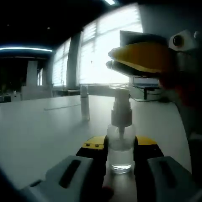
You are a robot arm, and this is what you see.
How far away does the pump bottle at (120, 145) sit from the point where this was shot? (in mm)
Approximately 87 mm.
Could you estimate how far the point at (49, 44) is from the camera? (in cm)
Approximately 286.8 cm.
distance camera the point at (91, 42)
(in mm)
Approximately 1883 mm.
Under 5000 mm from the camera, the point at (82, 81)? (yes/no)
Yes.
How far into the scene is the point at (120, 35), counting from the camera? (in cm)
Approximately 80.7 cm.
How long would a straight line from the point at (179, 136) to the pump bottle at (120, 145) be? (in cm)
Approximately 17.6 cm.
